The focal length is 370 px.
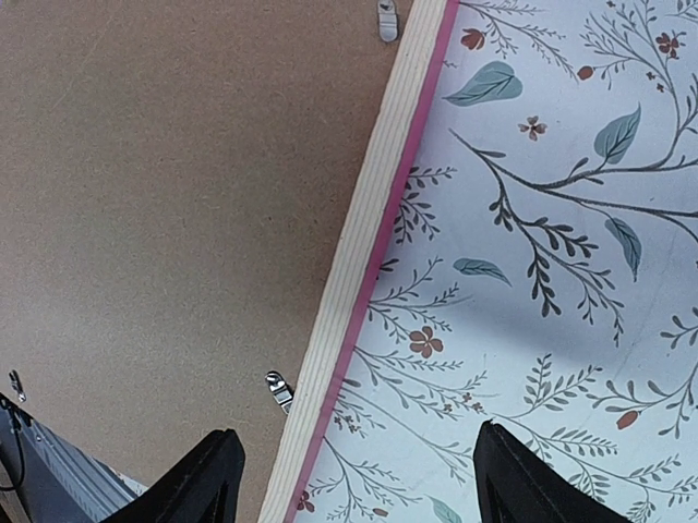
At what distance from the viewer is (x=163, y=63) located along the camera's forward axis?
0.15 metres

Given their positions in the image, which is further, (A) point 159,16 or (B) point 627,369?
(A) point 159,16

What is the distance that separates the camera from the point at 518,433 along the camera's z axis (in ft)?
0.46

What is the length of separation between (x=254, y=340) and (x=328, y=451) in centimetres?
7.3

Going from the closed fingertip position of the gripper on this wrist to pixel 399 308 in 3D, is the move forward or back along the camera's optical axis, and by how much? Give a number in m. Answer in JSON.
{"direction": "forward", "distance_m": 0.065}

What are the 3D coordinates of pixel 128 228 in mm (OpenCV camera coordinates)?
(-115, -16, 168)

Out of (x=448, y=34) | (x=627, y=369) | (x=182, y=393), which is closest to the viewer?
(x=627, y=369)

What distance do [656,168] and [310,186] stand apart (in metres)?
0.15

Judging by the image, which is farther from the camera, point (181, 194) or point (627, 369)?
point (181, 194)

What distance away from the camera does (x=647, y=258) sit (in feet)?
0.39

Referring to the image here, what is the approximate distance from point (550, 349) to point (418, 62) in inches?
5.08

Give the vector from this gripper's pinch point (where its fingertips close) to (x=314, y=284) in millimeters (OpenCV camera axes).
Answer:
(-16, -42, 56)

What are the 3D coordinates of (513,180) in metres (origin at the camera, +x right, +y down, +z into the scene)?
(0.066, -0.032, 0.139)

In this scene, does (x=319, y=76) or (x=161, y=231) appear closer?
(x=319, y=76)

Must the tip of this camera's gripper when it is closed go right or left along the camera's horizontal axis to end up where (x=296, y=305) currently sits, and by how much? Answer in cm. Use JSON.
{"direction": "left", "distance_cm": 2.4}

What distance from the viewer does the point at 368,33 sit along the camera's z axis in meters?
0.14

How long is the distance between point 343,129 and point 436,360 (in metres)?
0.10

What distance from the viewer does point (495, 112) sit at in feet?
0.46

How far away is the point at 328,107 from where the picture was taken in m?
0.14

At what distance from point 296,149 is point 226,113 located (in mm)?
38

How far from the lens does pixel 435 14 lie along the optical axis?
13.8 cm

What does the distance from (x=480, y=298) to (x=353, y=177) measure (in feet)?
0.23

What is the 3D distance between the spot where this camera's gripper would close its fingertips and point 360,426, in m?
0.08

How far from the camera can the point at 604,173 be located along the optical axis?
0.410 ft

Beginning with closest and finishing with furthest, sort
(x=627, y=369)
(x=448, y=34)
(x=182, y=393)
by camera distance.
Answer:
(x=627, y=369), (x=448, y=34), (x=182, y=393)

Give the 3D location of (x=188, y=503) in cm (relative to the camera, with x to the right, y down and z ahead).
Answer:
(-3.4, 5.1, 6.1)

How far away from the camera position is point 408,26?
13.6 cm
